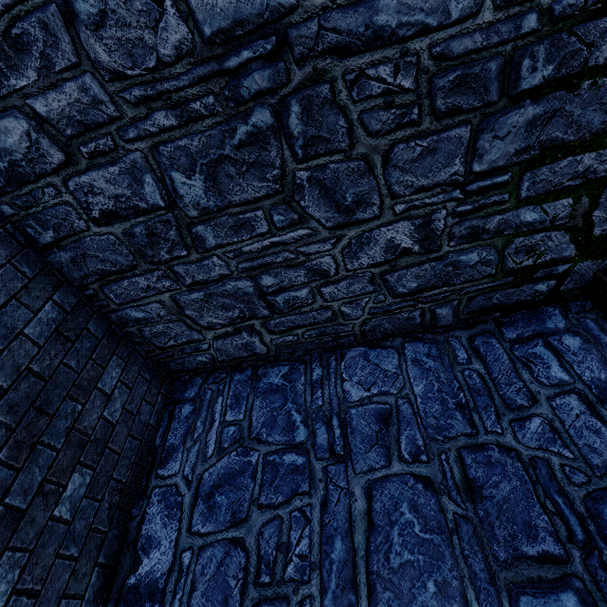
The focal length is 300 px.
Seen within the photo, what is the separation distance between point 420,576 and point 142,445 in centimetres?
263

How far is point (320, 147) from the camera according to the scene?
1.98 meters

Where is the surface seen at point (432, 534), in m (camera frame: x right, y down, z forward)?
(0.87, 1.56, 2.04)

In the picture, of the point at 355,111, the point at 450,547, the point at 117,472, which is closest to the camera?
the point at 355,111

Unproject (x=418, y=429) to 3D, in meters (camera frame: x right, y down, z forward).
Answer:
(0.97, 1.05, 2.54)

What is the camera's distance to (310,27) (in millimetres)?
1588

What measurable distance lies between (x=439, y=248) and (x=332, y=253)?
887 millimetres

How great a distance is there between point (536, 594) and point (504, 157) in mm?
2656

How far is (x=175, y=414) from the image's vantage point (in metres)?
3.39

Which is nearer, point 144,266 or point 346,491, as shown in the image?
point 346,491

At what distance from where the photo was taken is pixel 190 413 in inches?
132

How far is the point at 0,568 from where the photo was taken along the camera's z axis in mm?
1819

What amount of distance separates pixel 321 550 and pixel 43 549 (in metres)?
1.89

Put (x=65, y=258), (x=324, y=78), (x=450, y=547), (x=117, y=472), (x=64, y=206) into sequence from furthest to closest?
(x=117, y=472) > (x=65, y=258) > (x=64, y=206) > (x=450, y=547) > (x=324, y=78)

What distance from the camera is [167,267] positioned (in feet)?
8.55

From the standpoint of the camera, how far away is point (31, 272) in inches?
93.8

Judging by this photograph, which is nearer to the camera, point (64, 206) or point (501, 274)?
point (64, 206)

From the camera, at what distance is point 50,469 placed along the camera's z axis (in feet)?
7.22

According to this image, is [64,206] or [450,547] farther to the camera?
[64,206]

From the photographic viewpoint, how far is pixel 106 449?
8.73 ft

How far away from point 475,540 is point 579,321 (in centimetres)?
215

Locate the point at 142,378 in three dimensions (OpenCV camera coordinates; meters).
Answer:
(-1.72, 0.81, 3.25)

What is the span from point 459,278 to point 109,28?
2.93m
